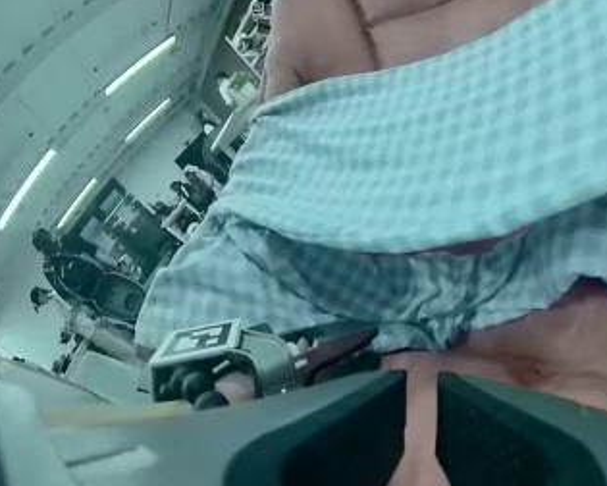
I'm trying to tell which is farther from the camera, the spot at pixel 293,95 or the spot at pixel 569,188.
=> the spot at pixel 293,95
How far from the camera would you say the spot at pixel 565,164 is, in mm?
=> around 100 mm
How far is the spot at pixel 216,378 from me, looking through this camera, in mm?
=> around 243 mm
Is the spot at pixel 488,51 located more distant from the camera compared to the spot at pixel 594,365? (yes/no)
=> yes
What's the depth of the spot at pixel 507,272 in this frame, in mm?
=> around 225 mm
